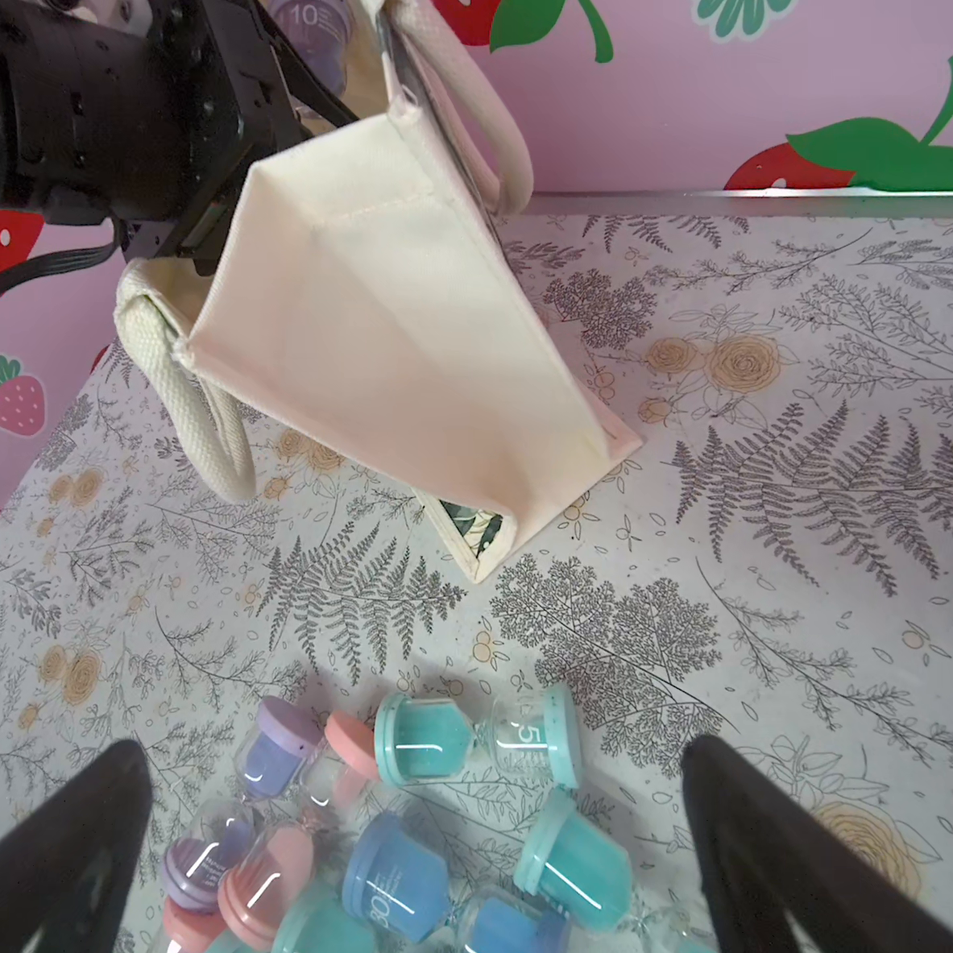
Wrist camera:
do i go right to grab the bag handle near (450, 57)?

Yes

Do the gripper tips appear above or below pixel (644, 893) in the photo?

Above

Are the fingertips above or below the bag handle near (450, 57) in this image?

Below

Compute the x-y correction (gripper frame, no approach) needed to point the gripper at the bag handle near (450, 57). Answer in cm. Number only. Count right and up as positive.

[1.1, 12.0]

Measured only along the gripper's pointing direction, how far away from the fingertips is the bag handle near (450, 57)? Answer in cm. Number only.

14.8

